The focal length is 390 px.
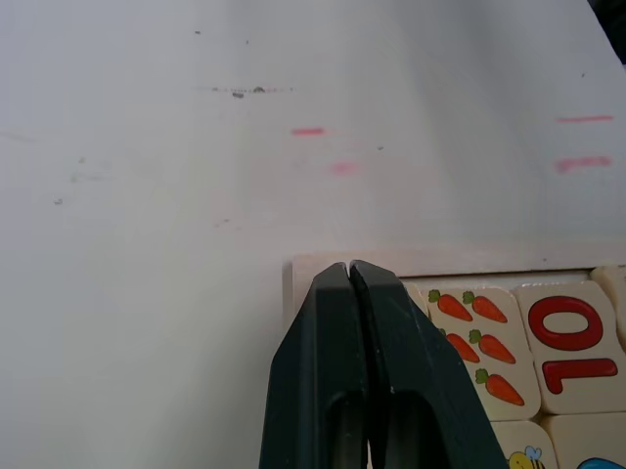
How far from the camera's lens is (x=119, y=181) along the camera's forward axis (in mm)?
133

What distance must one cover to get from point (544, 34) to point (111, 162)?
187 millimetres

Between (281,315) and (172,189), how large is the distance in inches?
2.28

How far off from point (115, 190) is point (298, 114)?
71 mm

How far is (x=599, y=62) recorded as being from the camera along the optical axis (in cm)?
16.1

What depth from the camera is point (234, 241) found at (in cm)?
12.4

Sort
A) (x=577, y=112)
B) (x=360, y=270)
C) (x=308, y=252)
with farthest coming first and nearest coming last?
(x=577, y=112) → (x=308, y=252) → (x=360, y=270)

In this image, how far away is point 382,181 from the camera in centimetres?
13.5

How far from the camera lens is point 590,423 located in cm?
10.0

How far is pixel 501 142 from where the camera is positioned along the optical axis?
14.3 centimetres

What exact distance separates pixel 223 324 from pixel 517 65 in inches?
6.11

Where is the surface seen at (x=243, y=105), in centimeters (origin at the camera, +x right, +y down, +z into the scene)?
(-2.7, -4.9, 14.7)

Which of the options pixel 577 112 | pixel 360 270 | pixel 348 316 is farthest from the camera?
pixel 577 112

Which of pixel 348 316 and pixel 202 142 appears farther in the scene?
pixel 202 142

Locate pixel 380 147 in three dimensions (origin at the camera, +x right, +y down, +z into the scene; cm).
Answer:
(2.5, -3.2, 14.1)

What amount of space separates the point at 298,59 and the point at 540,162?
102mm

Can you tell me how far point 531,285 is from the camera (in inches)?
4.58

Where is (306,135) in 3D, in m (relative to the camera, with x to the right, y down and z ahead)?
(-0.002, -0.036, 0.143)

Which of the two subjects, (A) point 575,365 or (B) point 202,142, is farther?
(B) point 202,142

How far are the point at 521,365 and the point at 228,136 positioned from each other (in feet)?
0.395

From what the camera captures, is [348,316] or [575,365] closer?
[348,316]

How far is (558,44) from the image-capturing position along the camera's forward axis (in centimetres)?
16.5

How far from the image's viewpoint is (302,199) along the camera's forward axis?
13.1 cm
